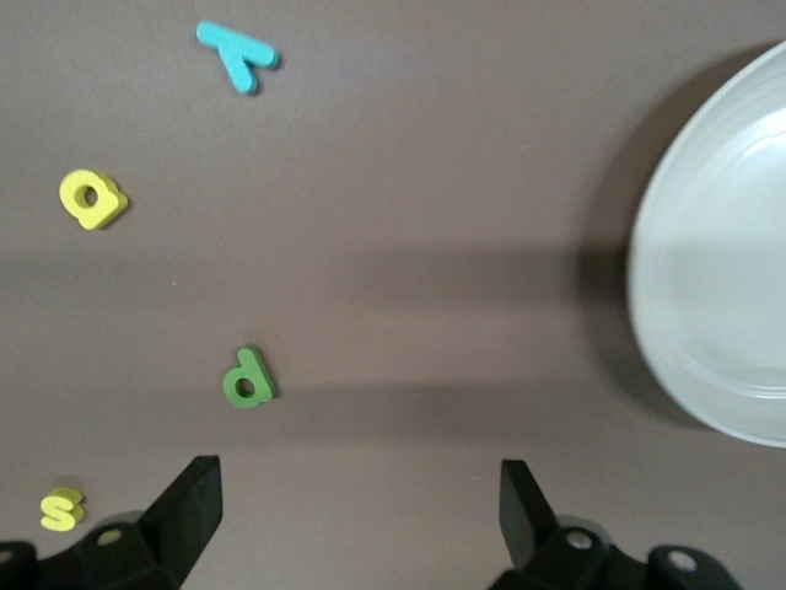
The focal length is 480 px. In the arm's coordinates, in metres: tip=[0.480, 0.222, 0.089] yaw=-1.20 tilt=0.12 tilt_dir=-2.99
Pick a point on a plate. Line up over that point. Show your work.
Plate: at (708, 245)
Spot straight below the gripper: (378, 366)
Error right in the image ≈ 0.162 m
Error up in the image ≈ 0.065 m
Image right, in the arm's axes = (cos(yaw), sin(yaw)) = (cos(-1.20), sin(-1.20)) = (0.362, -0.932)
Image up, in the arm's axes = (-sin(yaw), cos(yaw)) = (0.932, 0.362)
Move = error right × image right + error up × image up = 0.162 × (0.362, -0.932) + 0.065 × (0.932, 0.362) = (0.119, -0.127) m
Target = tip + move = (0.480, 0.222) + (0.119, -0.127) = (0.599, 0.095) m
Distance to move = √(0.119² + (-0.127)²) = 0.174 m
Lined up before moving (within 0.02 m)? 0.174 ≥ 0.02, so no
